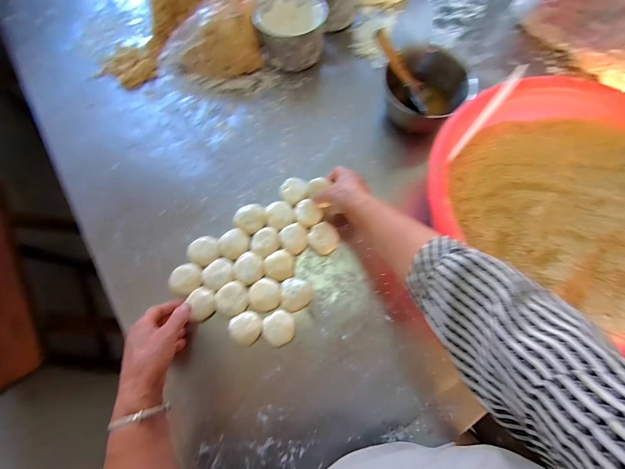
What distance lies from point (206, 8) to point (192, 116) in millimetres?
210

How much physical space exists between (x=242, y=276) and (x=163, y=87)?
0.50 metres

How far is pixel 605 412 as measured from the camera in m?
0.16

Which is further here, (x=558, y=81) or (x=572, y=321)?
(x=558, y=81)

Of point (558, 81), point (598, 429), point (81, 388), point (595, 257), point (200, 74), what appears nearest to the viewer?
point (598, 429)

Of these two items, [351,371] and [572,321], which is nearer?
[572,321]

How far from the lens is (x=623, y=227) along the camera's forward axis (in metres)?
0.41

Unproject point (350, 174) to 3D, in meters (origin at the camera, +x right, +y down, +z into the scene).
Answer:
(0.064, -0.102, 0.448)

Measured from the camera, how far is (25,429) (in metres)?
0.72

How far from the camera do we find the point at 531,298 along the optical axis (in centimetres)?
24.4

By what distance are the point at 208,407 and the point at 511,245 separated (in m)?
0.54

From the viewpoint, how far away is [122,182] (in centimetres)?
52.6

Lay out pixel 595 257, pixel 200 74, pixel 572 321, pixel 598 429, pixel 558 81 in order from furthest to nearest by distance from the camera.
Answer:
pixel 200 74 > pixel 558 81 > pixel 595 257 > pixel 572 321 > pixel 598 429

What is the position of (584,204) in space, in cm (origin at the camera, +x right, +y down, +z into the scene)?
(43.9, -4.9, 42.6)

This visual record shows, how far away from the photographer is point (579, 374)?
18.2 centimetres

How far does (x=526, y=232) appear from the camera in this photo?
1.311ft

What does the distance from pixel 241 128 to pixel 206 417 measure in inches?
21.99

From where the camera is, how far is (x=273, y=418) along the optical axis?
0.42m

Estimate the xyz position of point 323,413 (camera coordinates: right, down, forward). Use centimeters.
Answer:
(1.7, 28.2, 41.7)

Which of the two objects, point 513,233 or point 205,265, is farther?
point 205,265

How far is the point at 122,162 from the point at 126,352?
0.39m

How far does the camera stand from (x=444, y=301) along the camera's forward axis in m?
0.28

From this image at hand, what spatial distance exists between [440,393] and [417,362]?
57 mm
